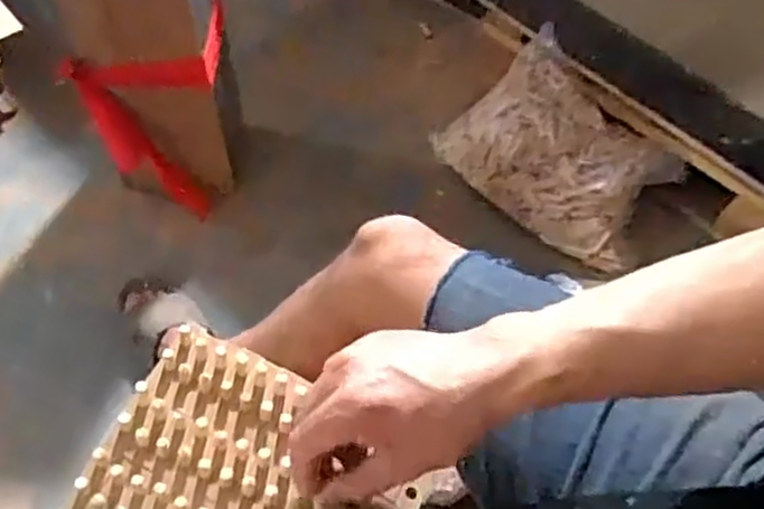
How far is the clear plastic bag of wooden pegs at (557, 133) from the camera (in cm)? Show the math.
Endpoints: (472, 105), (632, 267)
Physical span ≈ 36.0 cm
Span in pixels = √((632 − 472)² + (267 − 105)²) = 228 px
Focal length ≈ 770 px
Distance from the camera = focal length × physical span ÷ span in pixels = 770 × 36.0 ÷ 228 = 121.6 cm
